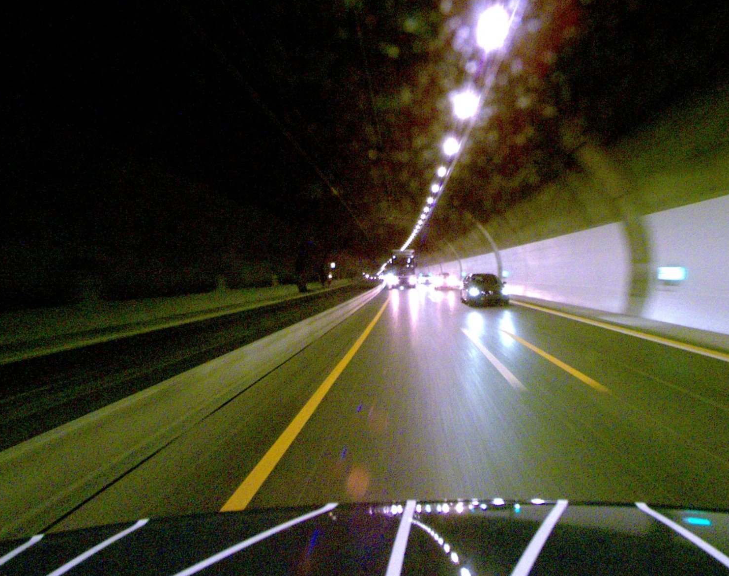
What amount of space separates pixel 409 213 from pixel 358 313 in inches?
1170

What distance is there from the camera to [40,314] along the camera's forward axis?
12778 mm

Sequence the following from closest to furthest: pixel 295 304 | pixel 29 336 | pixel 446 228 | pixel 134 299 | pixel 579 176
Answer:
pixel 29 336, pixel 579 176, pixel 134 299, pixel 295 304, pixel 446 228

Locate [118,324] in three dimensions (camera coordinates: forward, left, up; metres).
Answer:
(15.52, 7.80, -1.16)

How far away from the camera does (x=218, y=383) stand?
18.5 ft

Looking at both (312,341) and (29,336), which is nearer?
(312,341)

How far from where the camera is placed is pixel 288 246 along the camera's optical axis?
118 ft

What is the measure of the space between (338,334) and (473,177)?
14.5 metres

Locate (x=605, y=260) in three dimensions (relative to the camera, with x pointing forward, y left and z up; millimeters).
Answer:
(15126, -8732, 997)

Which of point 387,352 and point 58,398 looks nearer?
point 58,398

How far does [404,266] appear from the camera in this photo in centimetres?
4646

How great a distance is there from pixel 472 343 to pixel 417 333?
230 centimetres

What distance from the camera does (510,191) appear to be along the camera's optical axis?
2130cm

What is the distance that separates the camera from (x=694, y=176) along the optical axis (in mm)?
9225

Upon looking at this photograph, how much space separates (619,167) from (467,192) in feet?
51.2

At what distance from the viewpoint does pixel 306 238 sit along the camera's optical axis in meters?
39.4

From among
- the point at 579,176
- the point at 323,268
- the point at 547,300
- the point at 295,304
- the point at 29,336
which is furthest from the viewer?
the point at 323,268

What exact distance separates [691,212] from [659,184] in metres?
1.13

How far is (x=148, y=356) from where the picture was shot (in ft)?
34.5

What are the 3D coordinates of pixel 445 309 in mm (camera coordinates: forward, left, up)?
(19562, -3699, -922)

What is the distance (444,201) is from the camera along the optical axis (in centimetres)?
3363

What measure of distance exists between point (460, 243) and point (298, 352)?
39.4 metres
